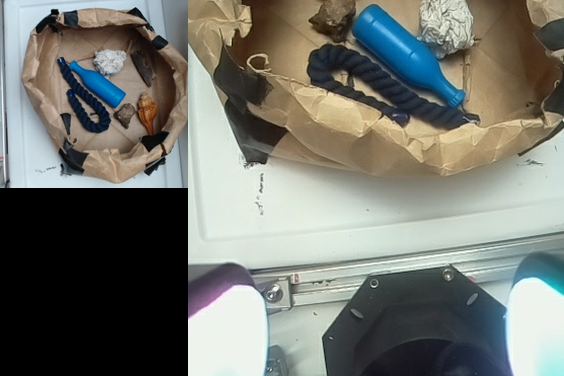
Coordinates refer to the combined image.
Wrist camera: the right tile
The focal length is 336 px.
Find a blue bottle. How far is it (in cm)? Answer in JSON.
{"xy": [407, 53], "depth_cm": 27.7}
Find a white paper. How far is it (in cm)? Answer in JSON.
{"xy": [446, 16], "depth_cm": 27.0}
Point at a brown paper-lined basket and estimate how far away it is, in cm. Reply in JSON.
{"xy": [371, 136], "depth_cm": 18.6}
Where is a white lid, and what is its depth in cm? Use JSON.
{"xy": [402, 202], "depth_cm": 29.3}
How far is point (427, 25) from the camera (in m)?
0.269
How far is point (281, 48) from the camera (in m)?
0.300
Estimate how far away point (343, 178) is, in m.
0.296
